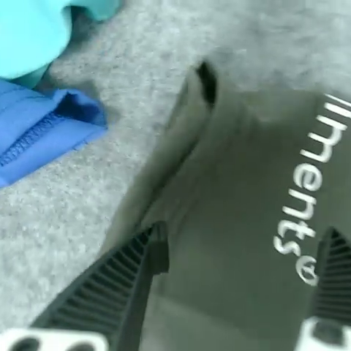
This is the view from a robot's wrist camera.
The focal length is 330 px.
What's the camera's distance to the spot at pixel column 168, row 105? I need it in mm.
162

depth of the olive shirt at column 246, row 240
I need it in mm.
149

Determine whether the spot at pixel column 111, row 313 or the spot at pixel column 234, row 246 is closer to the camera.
spot at pixel column 111, row 313

